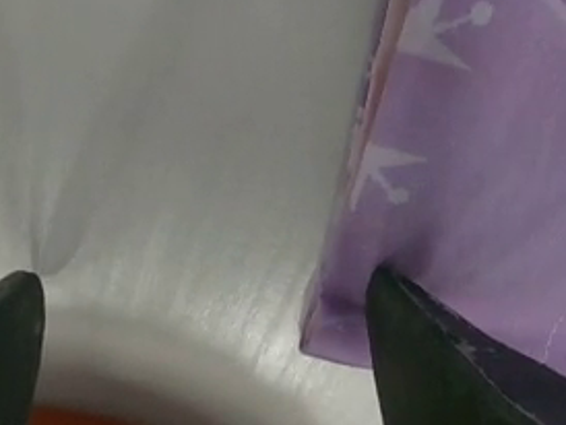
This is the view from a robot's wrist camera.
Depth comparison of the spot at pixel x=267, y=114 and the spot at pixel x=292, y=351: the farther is the spot at pixel x=292, y=351.
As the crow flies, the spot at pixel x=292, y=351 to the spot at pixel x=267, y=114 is 51 millimetres.
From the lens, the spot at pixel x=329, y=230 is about 136 millimetres away.
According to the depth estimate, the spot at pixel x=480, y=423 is 92 millimetres from the camera.
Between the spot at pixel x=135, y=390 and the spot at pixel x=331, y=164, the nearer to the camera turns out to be the spot at pixel x=331, y=164.
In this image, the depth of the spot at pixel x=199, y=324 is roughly 147 millimetres.
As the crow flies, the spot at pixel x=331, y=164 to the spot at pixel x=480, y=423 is 49 millimetres.
